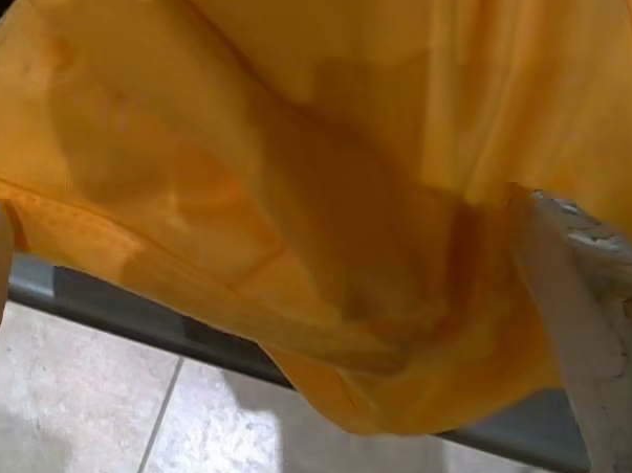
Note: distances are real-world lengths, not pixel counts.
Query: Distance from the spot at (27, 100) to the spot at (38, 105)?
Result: 2 mm
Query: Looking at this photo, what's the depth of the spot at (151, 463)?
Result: 499 mm
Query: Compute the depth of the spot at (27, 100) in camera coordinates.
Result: 111 mm
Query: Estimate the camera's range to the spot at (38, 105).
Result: 111 mm
